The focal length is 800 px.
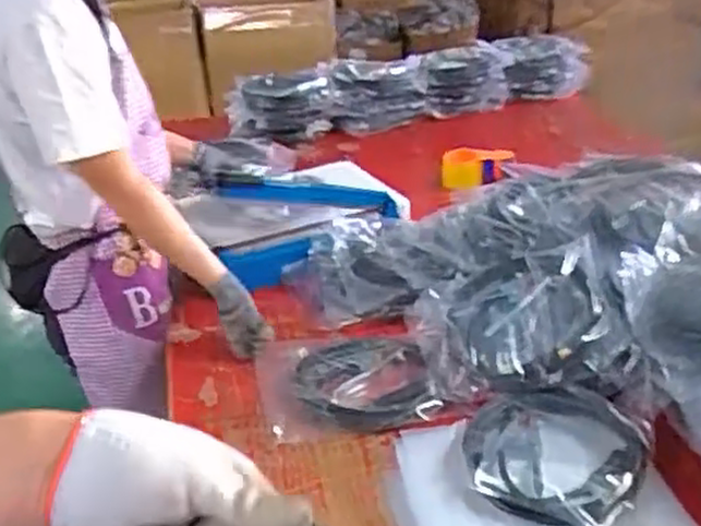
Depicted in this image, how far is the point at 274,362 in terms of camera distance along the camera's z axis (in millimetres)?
1295

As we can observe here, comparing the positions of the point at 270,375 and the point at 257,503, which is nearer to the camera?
the point at 257,503

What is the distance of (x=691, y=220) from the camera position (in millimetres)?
1315

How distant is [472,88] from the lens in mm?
2347

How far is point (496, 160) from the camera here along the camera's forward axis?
184.3 cm

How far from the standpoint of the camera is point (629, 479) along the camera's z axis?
950 millimetres

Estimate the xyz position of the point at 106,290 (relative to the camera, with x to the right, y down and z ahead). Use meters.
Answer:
(-0.411, 0.049, 1.359)

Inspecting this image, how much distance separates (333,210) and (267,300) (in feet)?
0.73

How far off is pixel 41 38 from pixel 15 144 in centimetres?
19.0

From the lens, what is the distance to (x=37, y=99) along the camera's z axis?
3.931ft

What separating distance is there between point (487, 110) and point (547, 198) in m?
0.99

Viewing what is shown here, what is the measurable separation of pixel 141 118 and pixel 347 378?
550 mm

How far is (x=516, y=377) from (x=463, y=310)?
0.456 ft

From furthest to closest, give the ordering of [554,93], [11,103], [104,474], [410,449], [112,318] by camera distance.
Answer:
1. [554,93]
2. [112,318]
3. [11,103]
4. [410,449]
5. [104,474]

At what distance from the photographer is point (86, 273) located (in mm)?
1351

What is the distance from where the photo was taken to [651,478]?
0.97 metres

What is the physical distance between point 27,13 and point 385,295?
66.7cm

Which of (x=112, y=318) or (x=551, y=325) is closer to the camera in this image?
(x=551, y=325)

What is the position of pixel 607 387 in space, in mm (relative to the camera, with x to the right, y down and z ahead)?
(349, 170, 1081)

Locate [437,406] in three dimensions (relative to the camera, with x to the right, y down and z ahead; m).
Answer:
(0.125, 0.206, 1.138)

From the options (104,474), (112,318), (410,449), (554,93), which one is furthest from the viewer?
(554,93)

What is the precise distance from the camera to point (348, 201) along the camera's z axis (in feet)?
5.19
